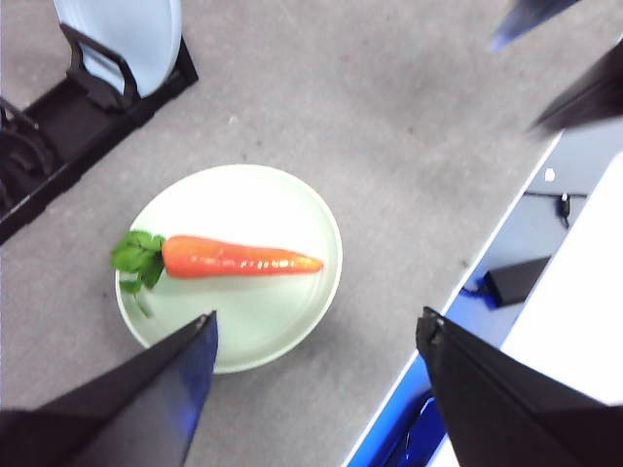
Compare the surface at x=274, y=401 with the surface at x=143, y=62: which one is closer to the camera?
The surface at x=274, y=401, by the look of it.
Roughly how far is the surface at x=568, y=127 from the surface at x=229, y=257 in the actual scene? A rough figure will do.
Around 11 in.
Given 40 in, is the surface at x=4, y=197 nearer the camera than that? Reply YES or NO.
YES
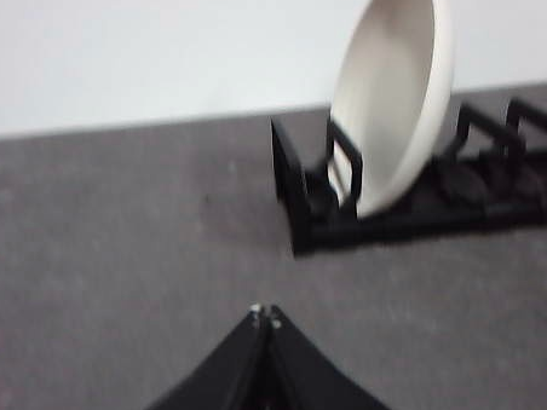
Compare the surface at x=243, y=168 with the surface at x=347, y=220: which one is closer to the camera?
The surface at x=347, y=220, by the look of it.
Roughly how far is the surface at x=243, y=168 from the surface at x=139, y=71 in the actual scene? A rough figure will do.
Around 10 in.
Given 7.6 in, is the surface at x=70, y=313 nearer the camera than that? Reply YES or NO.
NO
